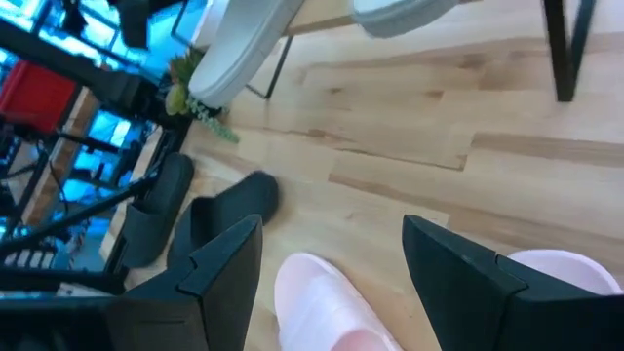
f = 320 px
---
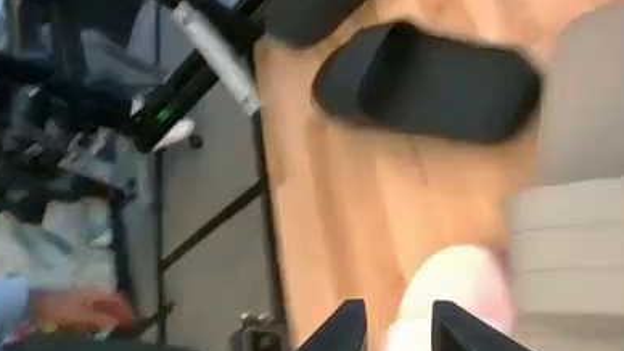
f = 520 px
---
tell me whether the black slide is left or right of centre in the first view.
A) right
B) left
B
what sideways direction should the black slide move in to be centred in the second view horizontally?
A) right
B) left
B
